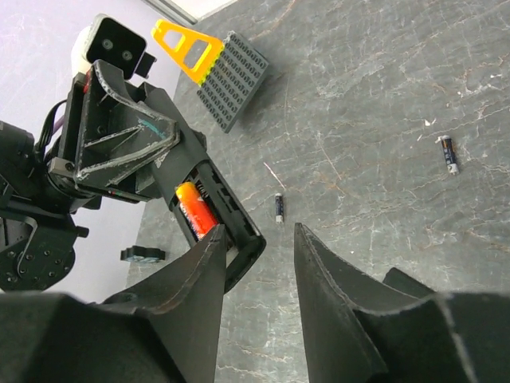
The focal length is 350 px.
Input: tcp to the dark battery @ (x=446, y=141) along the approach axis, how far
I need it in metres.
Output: 0.179 metres
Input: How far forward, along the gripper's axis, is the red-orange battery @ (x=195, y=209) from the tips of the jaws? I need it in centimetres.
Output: 2.1 centimetres
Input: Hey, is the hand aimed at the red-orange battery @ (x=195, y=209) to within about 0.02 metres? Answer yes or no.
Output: No
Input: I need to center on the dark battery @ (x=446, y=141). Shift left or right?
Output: Right
